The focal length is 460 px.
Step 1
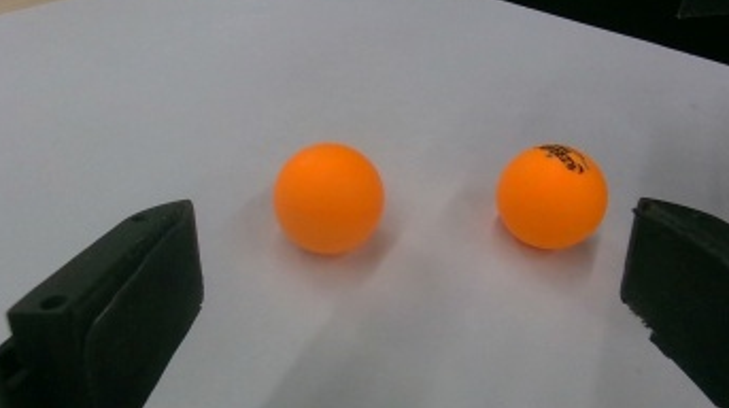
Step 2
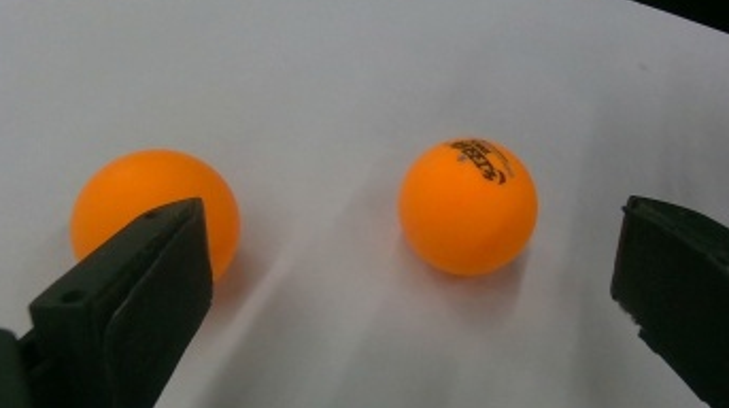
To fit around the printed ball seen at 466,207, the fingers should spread 3.7 centimetres.
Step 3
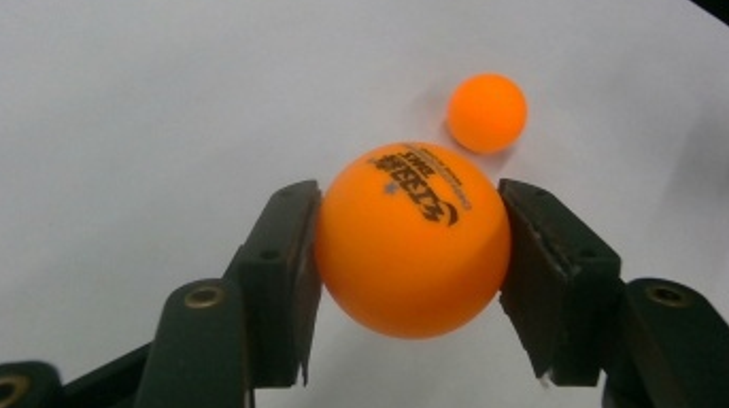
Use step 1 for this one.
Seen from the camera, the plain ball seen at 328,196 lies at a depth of 15.2 centimetres.
